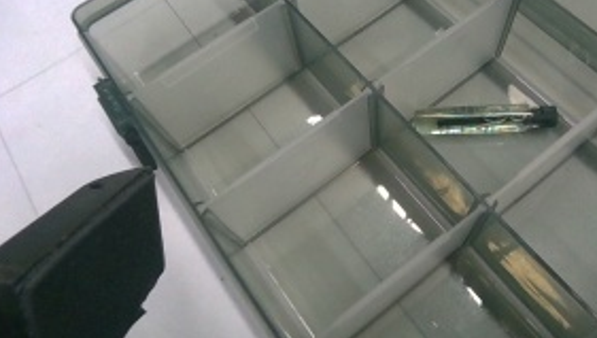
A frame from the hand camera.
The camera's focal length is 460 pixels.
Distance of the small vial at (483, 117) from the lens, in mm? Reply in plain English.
Roughly 166 mm.
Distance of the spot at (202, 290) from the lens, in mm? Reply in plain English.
Roughly 168 mm.
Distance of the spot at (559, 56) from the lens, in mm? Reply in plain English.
Roughly 176 mm.
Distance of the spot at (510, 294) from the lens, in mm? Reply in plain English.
Roughly 146 mm.
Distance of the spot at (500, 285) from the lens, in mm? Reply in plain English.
Roughly 147 mm.
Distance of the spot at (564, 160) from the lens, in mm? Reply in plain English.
Roughly 159 mm.
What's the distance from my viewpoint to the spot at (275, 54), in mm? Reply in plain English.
178 mm or so.
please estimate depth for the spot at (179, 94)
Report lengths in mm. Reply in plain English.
It's roughly 164 mm from the lens.
